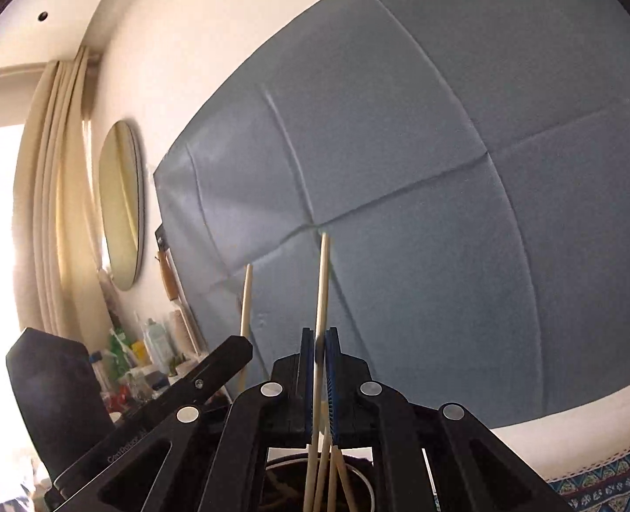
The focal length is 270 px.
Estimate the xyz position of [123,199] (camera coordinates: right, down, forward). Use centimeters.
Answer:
(-57.5, -17.9, 65.0)

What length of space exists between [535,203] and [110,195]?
110.0 cm

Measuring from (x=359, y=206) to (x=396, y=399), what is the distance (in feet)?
0.770

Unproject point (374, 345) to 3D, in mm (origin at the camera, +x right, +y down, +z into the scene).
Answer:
(70, 105, 299)

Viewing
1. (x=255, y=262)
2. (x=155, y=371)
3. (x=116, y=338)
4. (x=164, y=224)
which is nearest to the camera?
(x=255, y=262)

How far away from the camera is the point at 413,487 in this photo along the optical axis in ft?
0.126

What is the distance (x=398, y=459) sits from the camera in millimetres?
47

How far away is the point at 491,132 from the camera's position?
0.194 meters

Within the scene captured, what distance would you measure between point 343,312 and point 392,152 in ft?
0.618

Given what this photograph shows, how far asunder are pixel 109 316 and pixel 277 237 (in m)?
0.979

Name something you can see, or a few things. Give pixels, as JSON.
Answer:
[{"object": "round mirror", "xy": [122, 206]}, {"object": "patterned blue tablecloth", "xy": [613, 487]}]

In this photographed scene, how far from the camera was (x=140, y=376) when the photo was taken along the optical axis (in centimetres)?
63.4

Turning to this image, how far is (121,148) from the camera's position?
2.065 feet

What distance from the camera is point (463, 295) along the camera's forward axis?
234mm

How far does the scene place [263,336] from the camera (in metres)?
0.408

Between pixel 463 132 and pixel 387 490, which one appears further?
pixel 463 132

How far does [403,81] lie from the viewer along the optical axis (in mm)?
230

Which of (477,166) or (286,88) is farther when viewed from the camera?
(286,88)
